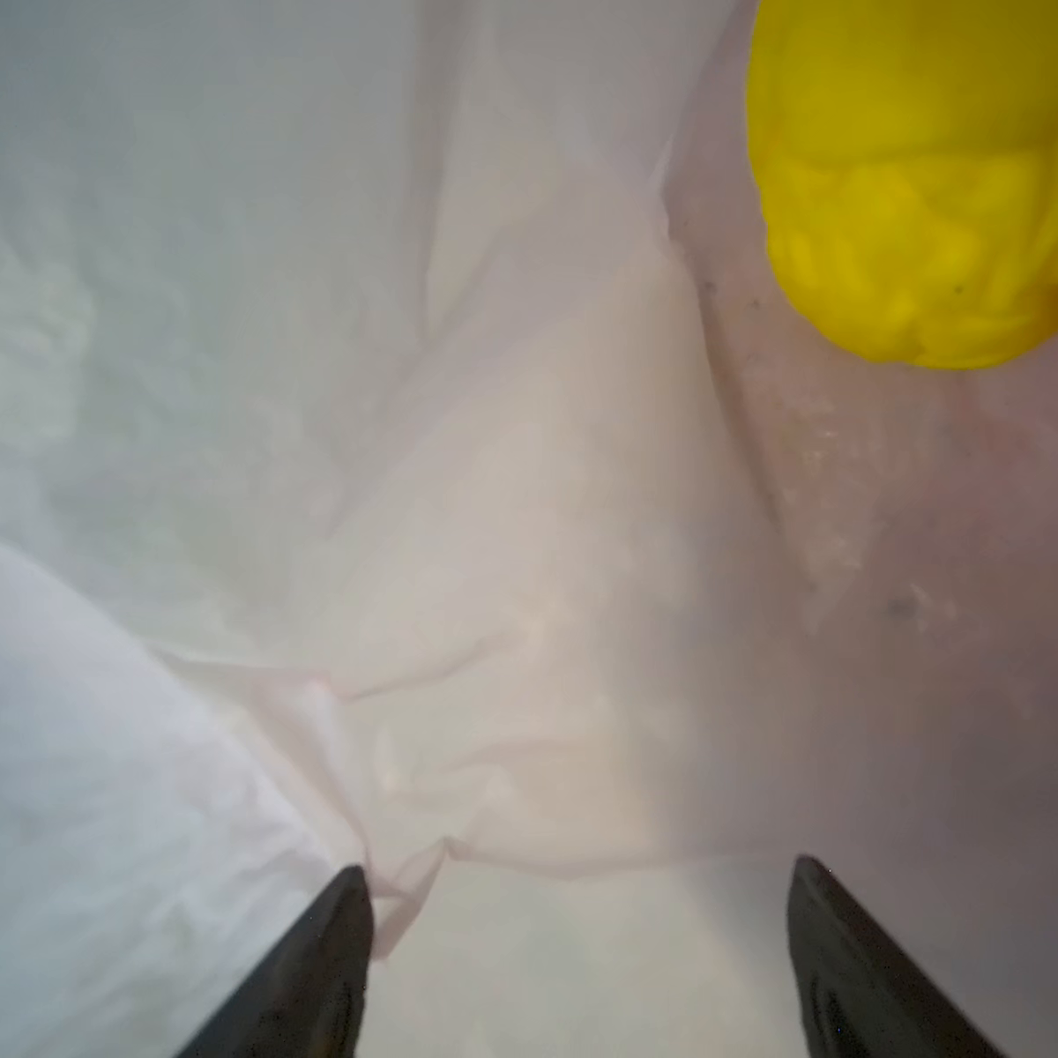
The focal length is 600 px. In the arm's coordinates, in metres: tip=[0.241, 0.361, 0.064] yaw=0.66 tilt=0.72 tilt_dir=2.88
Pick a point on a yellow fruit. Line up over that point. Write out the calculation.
Yellow fruit: at (988, 148)
Going straight down, the gripper lands at: (664, 800)
Gap right in the image ≈ 0.060 m
Gap up in the image ≈ 0.093 m
Image right, in the arm's axes = (cos(yaw), sin(yaw)) = (cos(0.66), sin(0.66)) = (0.790, 0.613)
Image up, in the arm's axes = (-sin(yaw), cos(yaw)) = (-0.613, 0.790)
Move = gap right × image right + gap up × image up = 0.060 × (0.790, 0.613) + 0.093 × (-0.613, 0.790) = (-0.010, 0.110) m
Target = tip + move = (0.241, 0.361) + (-0.010, 0.110) = (0.231, 0.471) m
Distance to move = √((-0.010)² + 0.110²) = 0.110 m
Lined up to begin with (within 0.02 m)? 0.110 ≥ 0.02, so no
